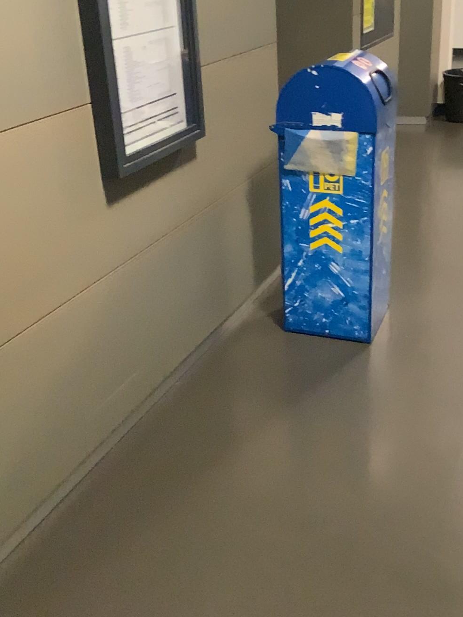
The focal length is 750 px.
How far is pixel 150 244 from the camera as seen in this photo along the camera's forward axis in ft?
8.19

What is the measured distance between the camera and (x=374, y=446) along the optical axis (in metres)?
2.39

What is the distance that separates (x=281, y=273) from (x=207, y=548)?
1.33m

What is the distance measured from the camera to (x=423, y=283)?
3.42 metres

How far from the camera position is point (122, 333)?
2.42 metres

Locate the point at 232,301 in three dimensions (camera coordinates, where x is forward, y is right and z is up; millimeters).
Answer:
(3191, 3, 32)

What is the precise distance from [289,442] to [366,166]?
1.05 meters

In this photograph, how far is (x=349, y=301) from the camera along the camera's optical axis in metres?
2.94

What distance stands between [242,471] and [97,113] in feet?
3.72

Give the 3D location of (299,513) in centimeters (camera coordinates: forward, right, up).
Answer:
(214, 19, -57)

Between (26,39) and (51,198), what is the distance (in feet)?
1.34

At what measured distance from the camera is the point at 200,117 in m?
2.62

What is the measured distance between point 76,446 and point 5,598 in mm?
462

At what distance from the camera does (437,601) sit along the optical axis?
1.83 metres

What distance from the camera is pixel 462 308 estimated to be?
317 centimetres

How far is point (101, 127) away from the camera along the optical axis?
2.10 metres

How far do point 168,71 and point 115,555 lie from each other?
146 centimetres

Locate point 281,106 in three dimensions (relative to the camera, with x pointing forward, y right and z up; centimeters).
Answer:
(267, 18, 73)
